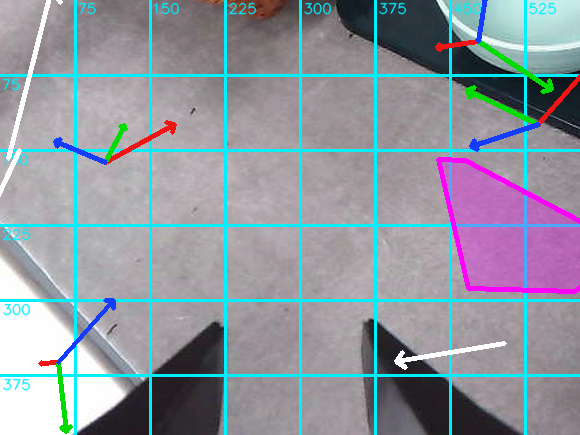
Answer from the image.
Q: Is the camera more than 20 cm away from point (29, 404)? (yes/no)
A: Yes.
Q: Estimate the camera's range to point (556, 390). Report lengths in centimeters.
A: 26.5 cm.
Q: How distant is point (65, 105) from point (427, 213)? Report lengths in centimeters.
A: 29.9 cm.
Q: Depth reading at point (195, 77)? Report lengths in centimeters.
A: 41.2 cm.
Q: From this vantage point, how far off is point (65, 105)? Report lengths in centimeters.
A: 44.9 cm.
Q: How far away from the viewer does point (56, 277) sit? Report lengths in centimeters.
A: 39.0 cm.
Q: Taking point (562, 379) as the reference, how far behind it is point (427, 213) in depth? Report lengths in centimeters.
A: 5.0 cm.
